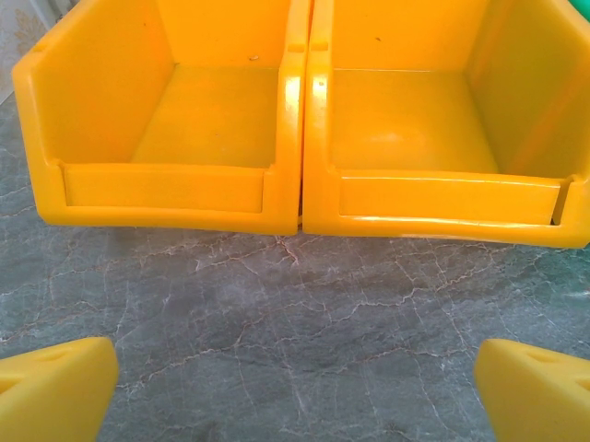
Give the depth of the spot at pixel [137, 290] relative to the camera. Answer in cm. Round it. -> 17 centimetres
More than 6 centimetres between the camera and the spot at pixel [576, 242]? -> Yes
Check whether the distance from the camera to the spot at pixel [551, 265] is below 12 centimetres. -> No
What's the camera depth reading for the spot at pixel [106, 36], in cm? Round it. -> 19 centimetres
